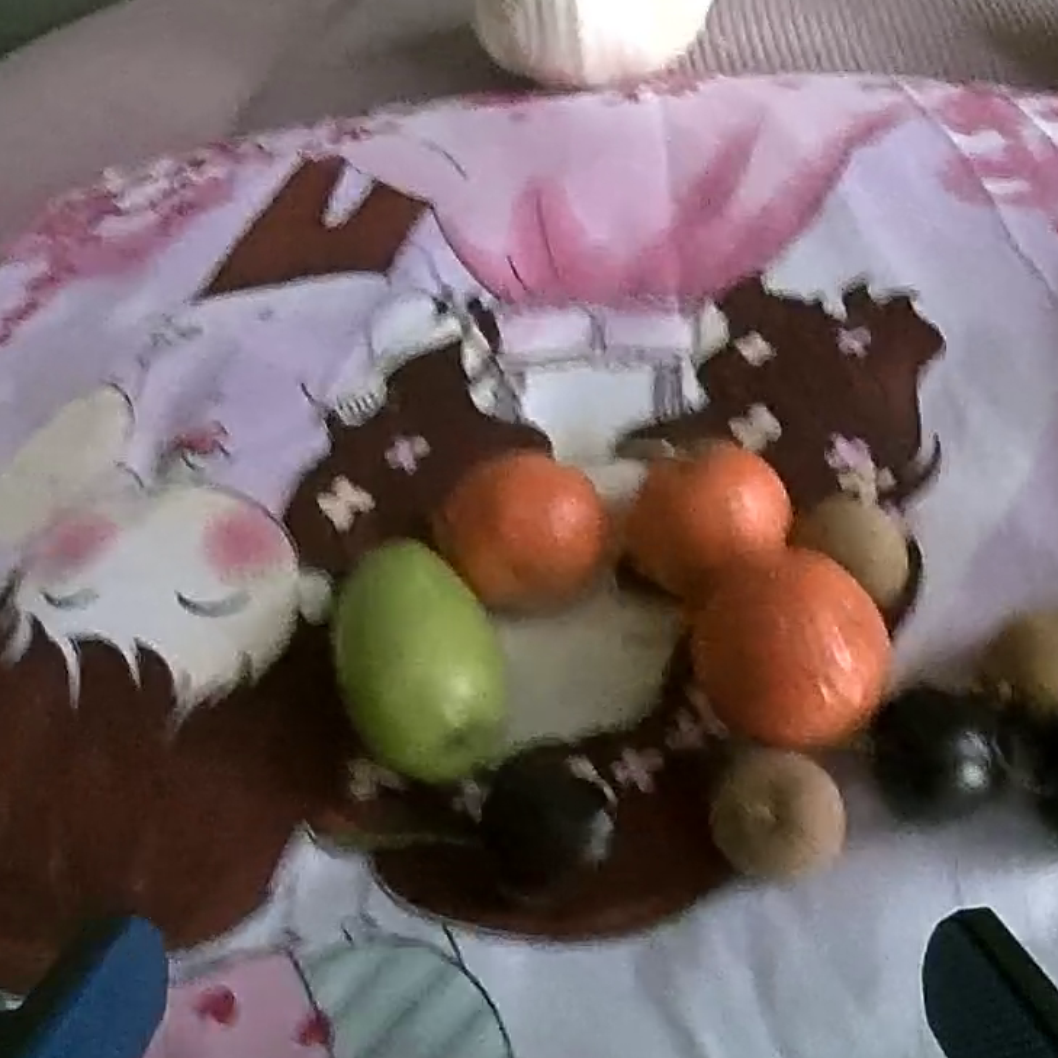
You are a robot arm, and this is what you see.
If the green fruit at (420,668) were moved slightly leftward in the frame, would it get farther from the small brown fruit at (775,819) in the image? Yes.
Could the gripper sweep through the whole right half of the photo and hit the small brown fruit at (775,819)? Yes.
